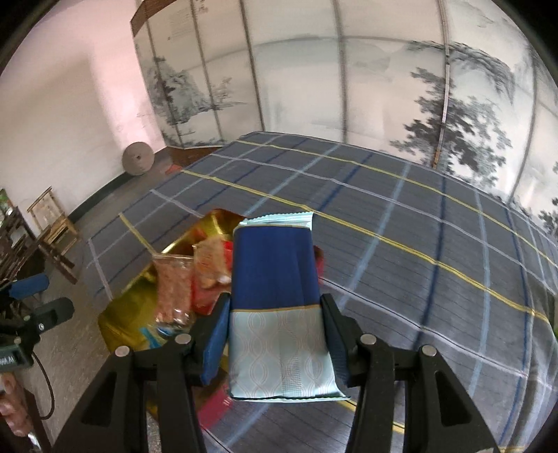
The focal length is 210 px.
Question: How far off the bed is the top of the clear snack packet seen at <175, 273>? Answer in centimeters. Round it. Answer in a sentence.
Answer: The top of the clear snack packet seen at <175, 273> is 5 centimetres above the bed.

